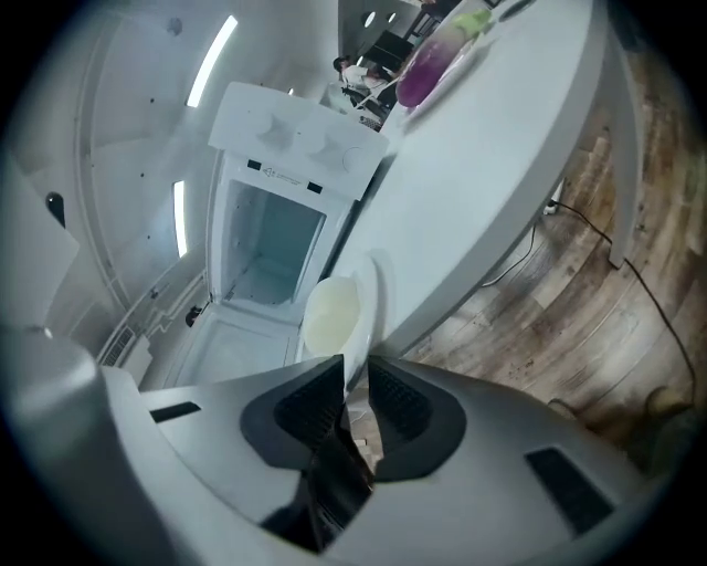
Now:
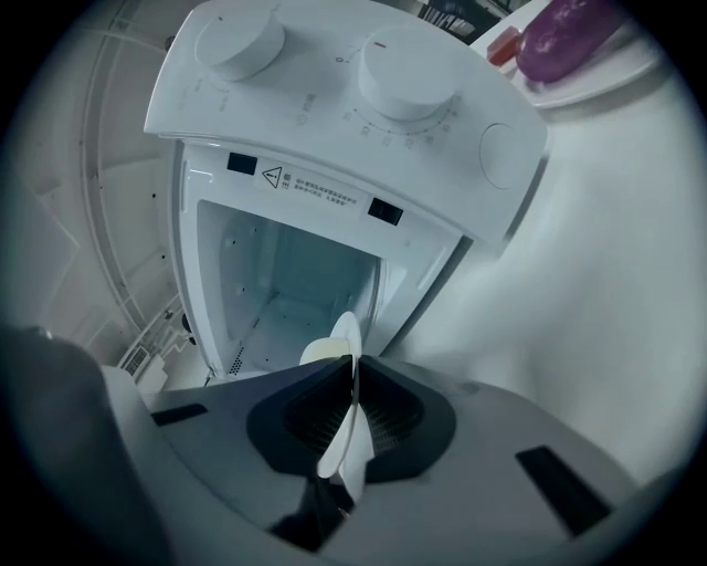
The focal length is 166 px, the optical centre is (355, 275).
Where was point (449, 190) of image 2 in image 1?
[331, 177]
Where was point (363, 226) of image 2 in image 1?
[306, 194]
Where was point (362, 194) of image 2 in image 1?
[304, 180]
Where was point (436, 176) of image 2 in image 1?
[325, 172]
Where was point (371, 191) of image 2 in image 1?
[307, 179]
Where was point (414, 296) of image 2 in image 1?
[334, 232]
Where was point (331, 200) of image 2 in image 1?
[292, 183]
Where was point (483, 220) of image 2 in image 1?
[349, 188]
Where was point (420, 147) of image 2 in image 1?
[318, 163]
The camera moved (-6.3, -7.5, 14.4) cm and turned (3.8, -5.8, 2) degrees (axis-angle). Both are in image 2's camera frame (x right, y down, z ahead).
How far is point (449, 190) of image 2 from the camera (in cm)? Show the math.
Match in image 1: (331, 177)
Lens distortion: too large to triangulate
Depth by eye ≈ 7.2 cm
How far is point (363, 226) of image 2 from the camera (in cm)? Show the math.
Match in image 1: (306, 194)
Lens distortion: too large to triangulate
Depth by eye ≈ 11.2 cm
